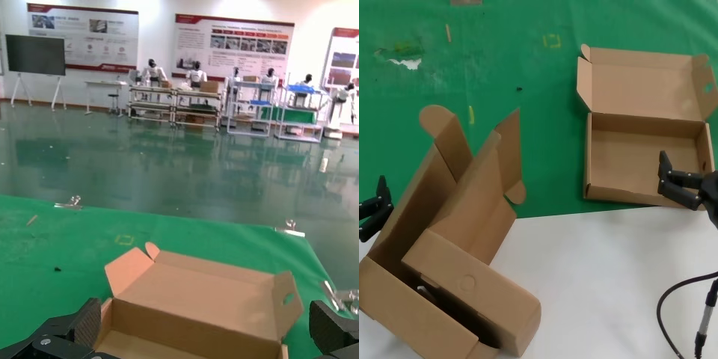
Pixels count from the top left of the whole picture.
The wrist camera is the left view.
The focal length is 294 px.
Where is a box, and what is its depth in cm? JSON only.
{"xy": [201, 300], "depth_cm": 47.2}
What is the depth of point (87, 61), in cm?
588.6
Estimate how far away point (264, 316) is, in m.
0.45
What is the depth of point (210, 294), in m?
0.50
